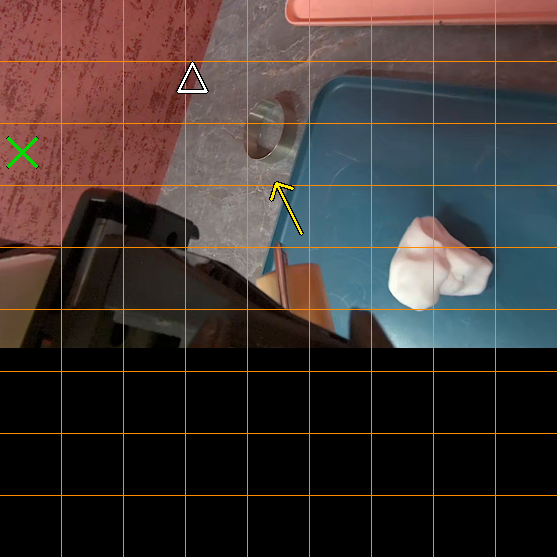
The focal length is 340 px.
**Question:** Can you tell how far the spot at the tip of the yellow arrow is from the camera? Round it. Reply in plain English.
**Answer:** The spot at the tip of the yellow arrow is at a depth of 45 centimeters.

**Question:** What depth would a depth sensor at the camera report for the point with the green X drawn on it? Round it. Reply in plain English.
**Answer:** The image puts the point with the green X drawn on it at a depth of 60 centimeters.

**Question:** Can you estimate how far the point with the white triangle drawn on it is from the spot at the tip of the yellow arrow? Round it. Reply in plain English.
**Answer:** Between the spot at the tip of the yellow arrow and the point with the white triangle drawn on it, the distance is 41 centimeters.

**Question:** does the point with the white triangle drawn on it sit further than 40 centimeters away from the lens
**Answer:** Yes.

